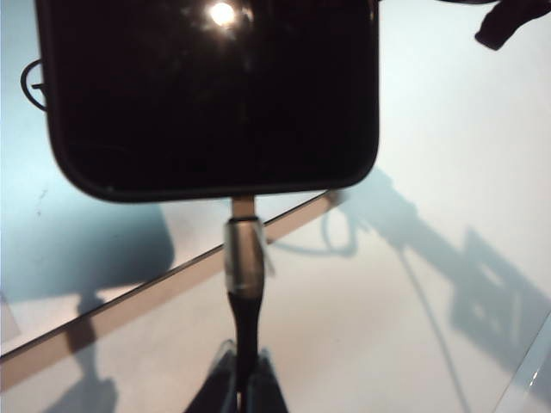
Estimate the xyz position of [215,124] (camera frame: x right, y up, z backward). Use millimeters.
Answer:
(-14, 18, -84)

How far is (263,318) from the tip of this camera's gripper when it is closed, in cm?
13.4

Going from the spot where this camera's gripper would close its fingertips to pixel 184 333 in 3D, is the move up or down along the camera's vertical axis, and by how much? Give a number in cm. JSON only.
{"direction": "down", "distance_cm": 2.7}

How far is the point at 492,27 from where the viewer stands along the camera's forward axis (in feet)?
0.501

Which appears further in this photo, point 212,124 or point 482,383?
point 482,383

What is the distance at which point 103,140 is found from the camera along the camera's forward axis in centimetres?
7.5

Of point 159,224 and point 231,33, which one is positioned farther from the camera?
point 159,224

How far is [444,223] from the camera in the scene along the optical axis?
13.73 inches

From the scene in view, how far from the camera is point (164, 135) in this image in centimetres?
8.0

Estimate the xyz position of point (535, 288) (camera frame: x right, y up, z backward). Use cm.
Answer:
(24.1, -7.7, -37.3)

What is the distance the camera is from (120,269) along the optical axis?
0.598 ft

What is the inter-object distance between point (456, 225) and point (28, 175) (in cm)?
32.7

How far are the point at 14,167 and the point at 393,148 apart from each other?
29.2 centimetres

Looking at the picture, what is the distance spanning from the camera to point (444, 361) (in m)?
0.279

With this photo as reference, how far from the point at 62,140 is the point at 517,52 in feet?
2.461

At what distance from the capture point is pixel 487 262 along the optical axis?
1.161ft

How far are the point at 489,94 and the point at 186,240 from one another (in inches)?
18.80

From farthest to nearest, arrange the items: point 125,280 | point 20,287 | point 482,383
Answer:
point 482,383 > point 125,280 > point 20,287

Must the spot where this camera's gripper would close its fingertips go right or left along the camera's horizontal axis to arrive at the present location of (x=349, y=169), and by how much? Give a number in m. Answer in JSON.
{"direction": "right", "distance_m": 0.026}

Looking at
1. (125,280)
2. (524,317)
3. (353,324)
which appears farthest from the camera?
(524,317)

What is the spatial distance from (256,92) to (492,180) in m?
0.407

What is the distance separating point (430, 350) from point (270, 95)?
0.250 meters

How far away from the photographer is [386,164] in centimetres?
34.6

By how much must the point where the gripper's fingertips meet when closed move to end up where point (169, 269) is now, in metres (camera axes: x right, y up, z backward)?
(-0.047, 0.007, -0.099)

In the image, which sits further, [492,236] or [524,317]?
[492,236]

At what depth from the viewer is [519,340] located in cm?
33.0

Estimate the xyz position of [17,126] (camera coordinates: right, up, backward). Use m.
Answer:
(-0.127, 0.039, -0.187)
